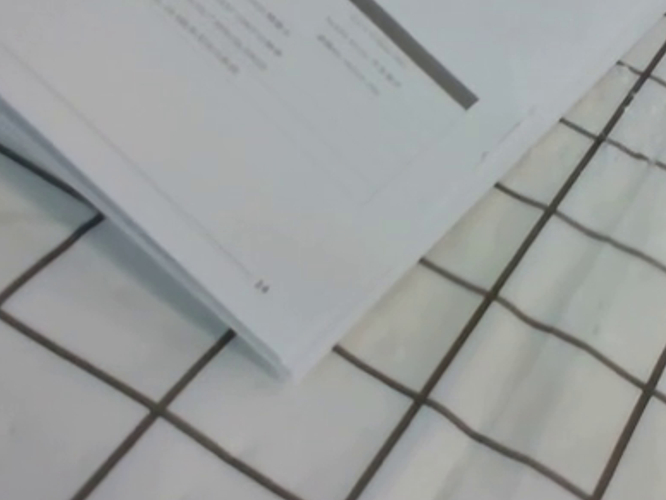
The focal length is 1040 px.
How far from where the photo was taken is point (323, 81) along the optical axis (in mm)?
300

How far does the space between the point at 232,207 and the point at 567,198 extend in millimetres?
104

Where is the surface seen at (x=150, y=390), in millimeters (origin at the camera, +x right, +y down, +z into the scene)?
(-43, 33, 247)

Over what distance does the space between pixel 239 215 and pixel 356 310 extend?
0.126 ft

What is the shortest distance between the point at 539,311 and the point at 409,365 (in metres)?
0.043

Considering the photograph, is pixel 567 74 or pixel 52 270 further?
pixel 567 74

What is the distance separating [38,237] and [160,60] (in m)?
0.057

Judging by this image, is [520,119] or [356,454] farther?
[520,119]

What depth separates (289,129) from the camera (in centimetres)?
28.7

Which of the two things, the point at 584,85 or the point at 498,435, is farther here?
the point at 584,85

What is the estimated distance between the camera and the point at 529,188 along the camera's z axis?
0.309 meters

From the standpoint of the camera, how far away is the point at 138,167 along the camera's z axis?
266 mm

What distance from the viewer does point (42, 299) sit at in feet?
0.845

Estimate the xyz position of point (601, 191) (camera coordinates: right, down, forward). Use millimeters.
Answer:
(82, -18, 313)

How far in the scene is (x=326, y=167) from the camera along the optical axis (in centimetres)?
28.5

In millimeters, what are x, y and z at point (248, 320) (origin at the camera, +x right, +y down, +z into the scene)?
(-21, 17, 255)

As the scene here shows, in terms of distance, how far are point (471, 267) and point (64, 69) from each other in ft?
0.387

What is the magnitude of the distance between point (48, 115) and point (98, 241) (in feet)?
0.108

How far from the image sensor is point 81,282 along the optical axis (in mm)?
262

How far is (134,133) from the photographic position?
27.0 cm

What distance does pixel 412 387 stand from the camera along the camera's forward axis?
25.9cm
